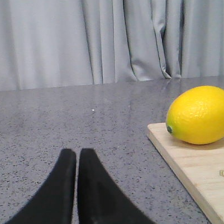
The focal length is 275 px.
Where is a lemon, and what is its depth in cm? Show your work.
Location: (202, 114)
Edges: (202, 86), (202, 144)
Size in the image = 144 - 86 = 58 px
True size ~ 6.8 cm
Distance from the camera = focal length * true size / size in the image = 275 * 6.8 / 58 = 32.2 cm
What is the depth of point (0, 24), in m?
0.670
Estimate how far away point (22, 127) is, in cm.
46.2
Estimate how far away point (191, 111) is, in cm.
30.5
